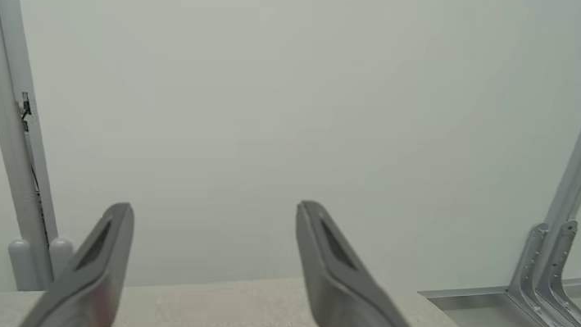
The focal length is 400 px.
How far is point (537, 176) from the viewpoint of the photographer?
0.844m

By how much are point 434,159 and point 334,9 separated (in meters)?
0.322

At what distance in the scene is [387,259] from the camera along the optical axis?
83.5 centimetres

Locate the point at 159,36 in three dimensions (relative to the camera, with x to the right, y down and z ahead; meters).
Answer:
(-0.188, -0.185, 0.566)

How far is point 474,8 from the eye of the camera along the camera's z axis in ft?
2.236

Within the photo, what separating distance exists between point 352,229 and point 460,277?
0.925 ft

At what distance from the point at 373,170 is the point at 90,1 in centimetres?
52.7

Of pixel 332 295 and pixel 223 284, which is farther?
pixel 223 284

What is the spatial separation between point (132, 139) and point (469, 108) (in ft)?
1.839

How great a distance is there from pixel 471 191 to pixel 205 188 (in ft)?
1.615

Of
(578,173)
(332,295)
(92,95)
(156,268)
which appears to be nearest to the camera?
(332,295)

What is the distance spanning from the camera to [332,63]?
65.3 cm

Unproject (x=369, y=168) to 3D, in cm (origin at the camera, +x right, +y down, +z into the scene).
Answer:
(13.3, 0.9, 74.3)

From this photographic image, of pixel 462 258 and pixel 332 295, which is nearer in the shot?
pixel 332 295

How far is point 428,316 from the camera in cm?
42.6

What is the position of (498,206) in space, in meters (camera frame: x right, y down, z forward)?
(0.386, 0.084, 0.850)

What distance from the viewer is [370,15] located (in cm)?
64.1

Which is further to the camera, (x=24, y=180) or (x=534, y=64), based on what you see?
(x=534, y=64)

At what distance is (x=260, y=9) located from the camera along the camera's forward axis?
0.593 m

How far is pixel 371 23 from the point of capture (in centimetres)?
64.7

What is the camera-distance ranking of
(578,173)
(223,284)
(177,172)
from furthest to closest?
(578,173) > (177,172) > (223,284)

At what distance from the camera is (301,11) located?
2.003 feet

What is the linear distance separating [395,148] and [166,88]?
40.0 centimetres
